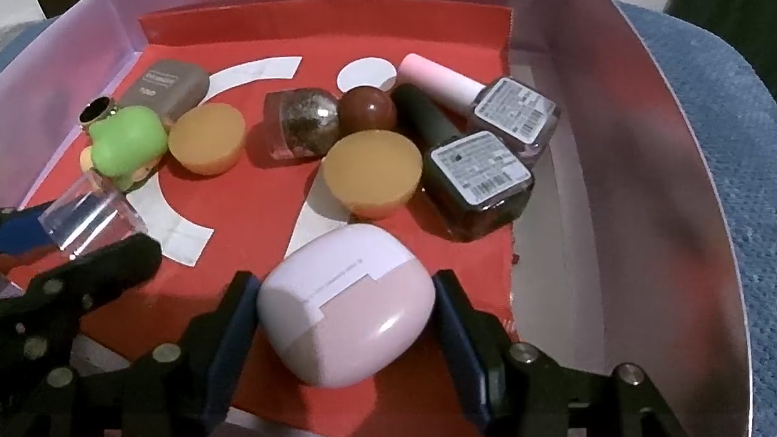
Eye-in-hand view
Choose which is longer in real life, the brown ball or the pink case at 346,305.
The pink case.

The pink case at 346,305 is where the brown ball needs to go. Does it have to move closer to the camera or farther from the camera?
Closer.

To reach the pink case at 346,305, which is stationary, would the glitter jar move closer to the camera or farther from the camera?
Closer.

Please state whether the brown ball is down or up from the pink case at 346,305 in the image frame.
Up.

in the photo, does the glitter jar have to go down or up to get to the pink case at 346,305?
Down.

